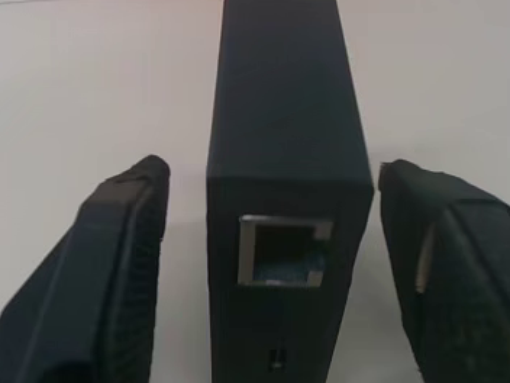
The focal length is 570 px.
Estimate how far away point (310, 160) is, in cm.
8.0
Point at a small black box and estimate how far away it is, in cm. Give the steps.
Position in the image: (286, 193)
Endpoints: (206, 195), (373, 195)
Size in the image = 373 - 206 = 167 px
Actual size ~ 2.3 cm
Depth = focal length * actual size / size in the image = 570 * 2.3 / 167 = 7.9 cm
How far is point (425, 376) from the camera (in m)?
0.09
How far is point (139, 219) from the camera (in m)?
0.08
